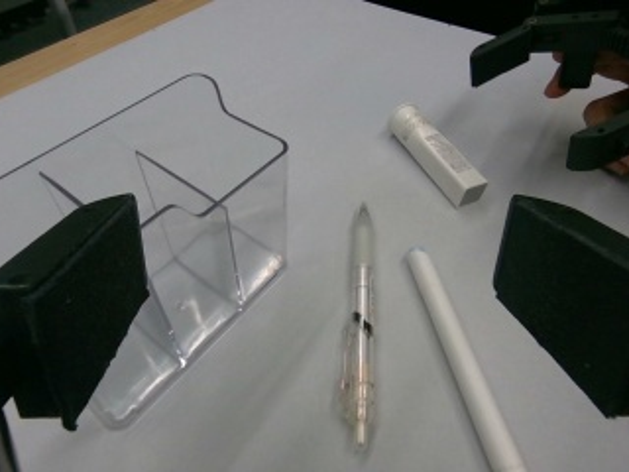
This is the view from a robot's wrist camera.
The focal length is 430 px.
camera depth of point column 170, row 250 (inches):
6.0
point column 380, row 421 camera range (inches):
7.8
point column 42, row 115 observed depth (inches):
13.4
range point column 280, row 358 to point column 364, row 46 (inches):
13.5
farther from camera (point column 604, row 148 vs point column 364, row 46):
point column 364, row 46
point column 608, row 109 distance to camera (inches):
11.8
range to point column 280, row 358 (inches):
8.4
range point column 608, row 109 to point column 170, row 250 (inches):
12.0
